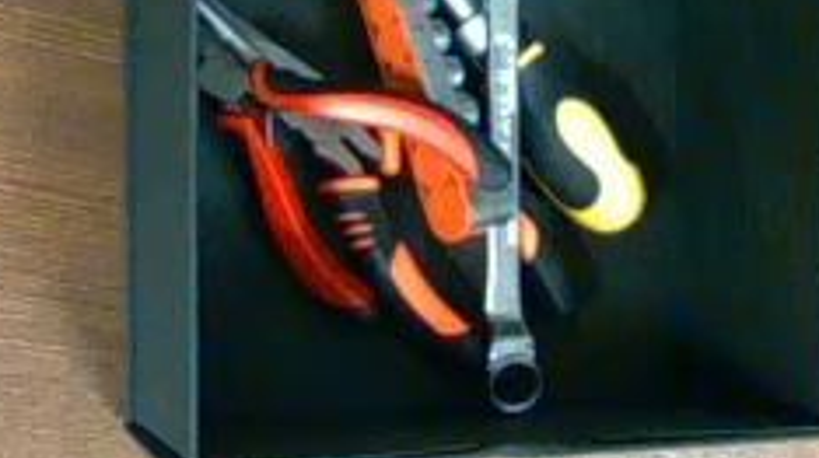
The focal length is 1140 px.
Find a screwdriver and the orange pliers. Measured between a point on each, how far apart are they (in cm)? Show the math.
Screwdriver: pixel (582, 173), depth: about 36.4 cm
Orange pliers: pixel (257, 82), depth: about 34.1 cm
Difference across the image: about 10.7 cm
Depth difference = 36.4 - 34.1 = 2.3 cm
Total distance = sqrt(difference across the image^2 + depth difference^2) = sqrt(10.7^2 + 2.3^2) = 10.9 cm
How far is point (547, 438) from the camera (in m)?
0.313
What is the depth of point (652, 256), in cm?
40.1
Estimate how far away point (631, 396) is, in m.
0.395
